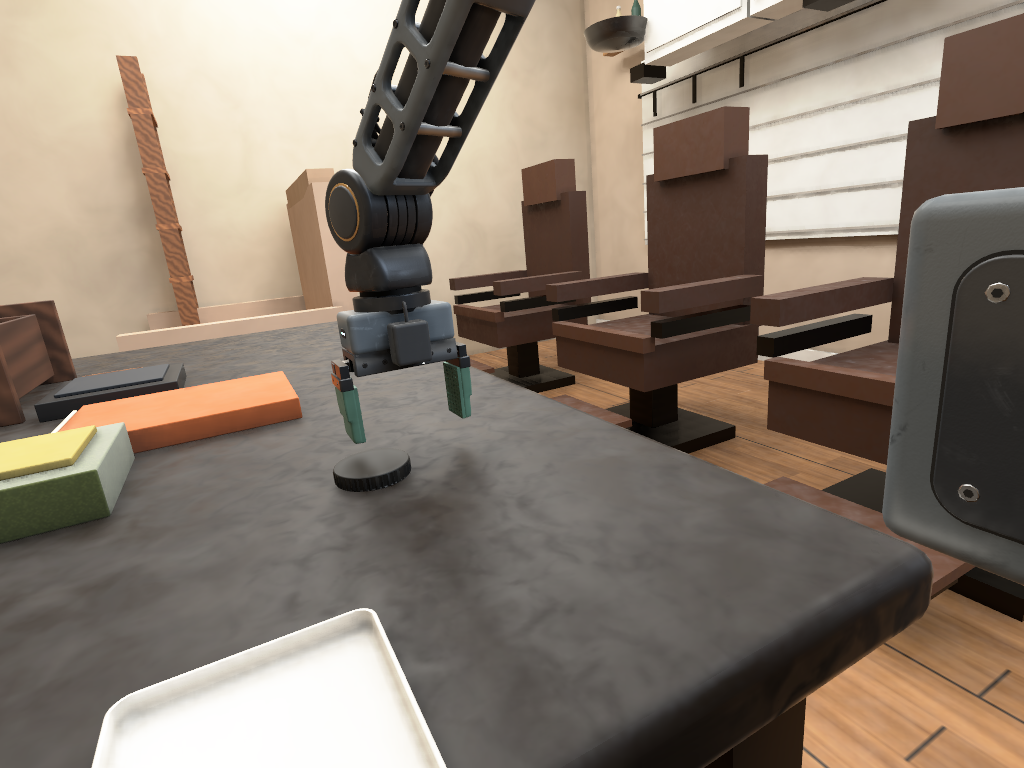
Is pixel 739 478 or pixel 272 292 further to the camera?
pixel 272 292

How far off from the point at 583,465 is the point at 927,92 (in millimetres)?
3261

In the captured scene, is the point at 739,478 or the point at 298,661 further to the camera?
the point at 739,478

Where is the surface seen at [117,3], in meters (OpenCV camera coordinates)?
(-2.400, -2.314, 3.309)

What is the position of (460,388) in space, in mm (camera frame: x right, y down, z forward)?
(-50, 4, 528)

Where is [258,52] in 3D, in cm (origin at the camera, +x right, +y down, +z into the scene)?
(-172.0, -224.9, 369.1)

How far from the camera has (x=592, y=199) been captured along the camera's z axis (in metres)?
5.146

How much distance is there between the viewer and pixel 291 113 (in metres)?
3.851

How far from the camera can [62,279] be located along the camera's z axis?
343.6 cm

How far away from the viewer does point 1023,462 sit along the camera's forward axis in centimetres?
10.5

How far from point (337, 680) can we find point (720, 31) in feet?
12.338

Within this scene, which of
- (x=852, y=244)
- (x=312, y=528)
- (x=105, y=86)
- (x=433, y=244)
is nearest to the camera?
(x=312, y=528)

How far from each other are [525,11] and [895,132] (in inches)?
129.59

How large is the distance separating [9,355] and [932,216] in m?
1.172

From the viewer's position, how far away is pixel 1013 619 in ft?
4.256

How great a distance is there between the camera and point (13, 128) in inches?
125.97

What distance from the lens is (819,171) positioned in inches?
124.64

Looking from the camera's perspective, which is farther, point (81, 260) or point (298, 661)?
point (81, 260)

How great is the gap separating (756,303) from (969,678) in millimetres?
1021

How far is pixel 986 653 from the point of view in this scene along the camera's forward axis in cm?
120.8

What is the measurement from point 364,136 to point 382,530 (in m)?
0.302

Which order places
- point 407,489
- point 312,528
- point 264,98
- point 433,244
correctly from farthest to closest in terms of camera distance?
point 433,244, point 264,98, point 407,489, point 312,528

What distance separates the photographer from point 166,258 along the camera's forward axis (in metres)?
3.330
